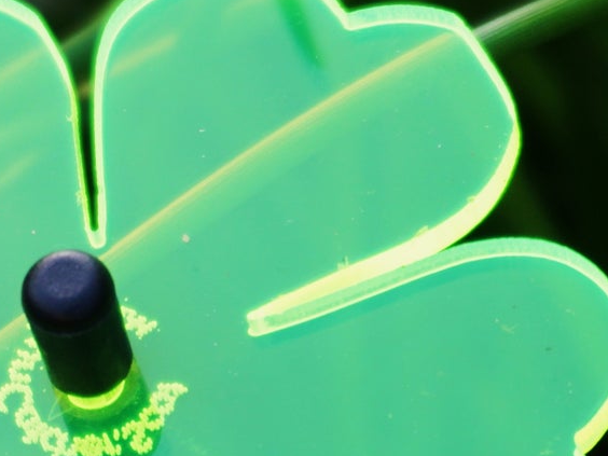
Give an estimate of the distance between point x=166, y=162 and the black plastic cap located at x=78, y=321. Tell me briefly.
1.3 inches
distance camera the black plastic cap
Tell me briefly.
Somewhere near 6.5 inches.
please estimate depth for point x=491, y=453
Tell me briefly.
About 7.0 inches.
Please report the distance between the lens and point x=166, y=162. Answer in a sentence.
I'd estimate 7.7 inches.
